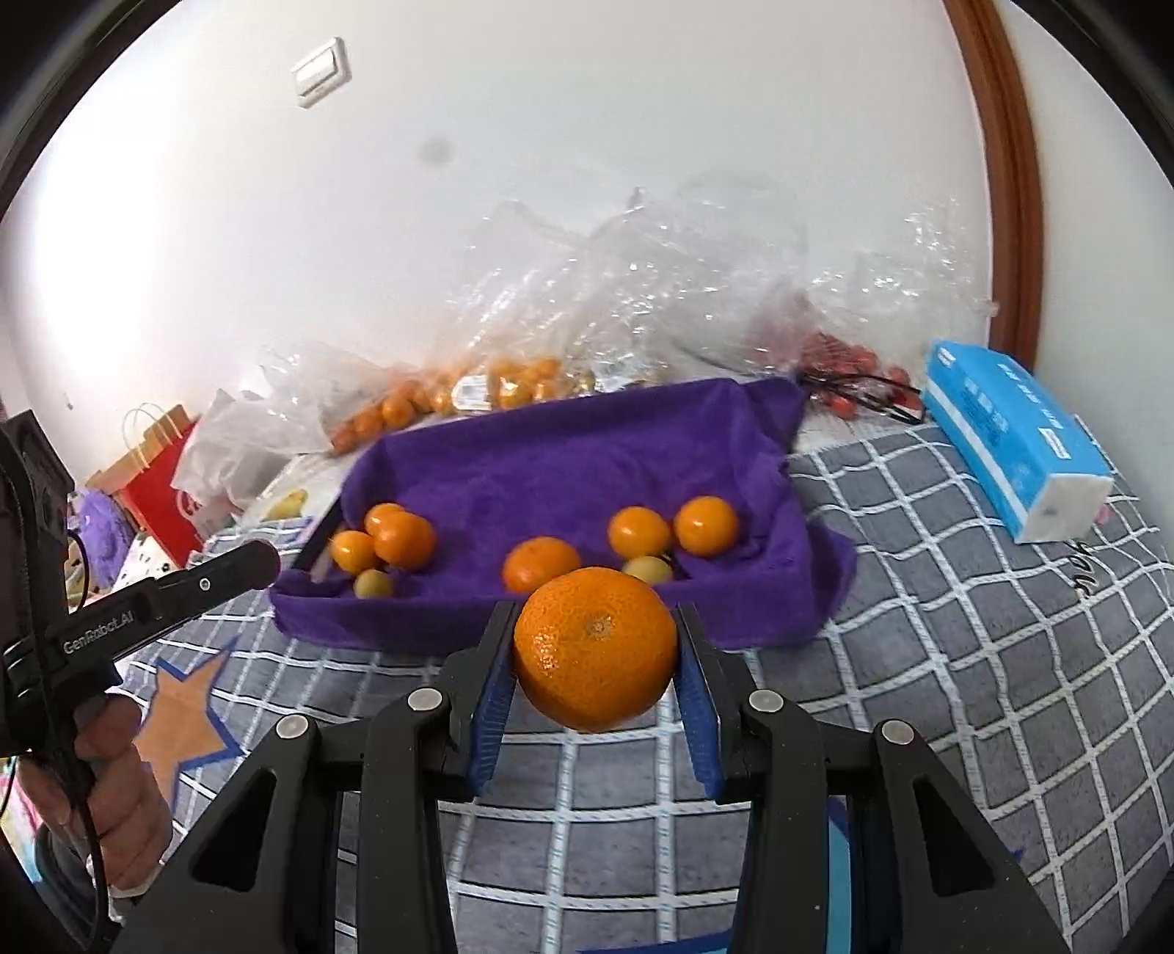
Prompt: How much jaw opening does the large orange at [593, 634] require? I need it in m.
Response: 0.038 meters

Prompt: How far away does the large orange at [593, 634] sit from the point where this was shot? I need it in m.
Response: 0.096 meters

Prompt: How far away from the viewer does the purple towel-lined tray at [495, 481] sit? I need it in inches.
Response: 13.9 inches

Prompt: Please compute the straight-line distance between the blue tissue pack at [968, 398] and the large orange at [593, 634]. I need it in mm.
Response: 295 millimeters

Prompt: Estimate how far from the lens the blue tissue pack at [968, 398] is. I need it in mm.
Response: 220 millimeters

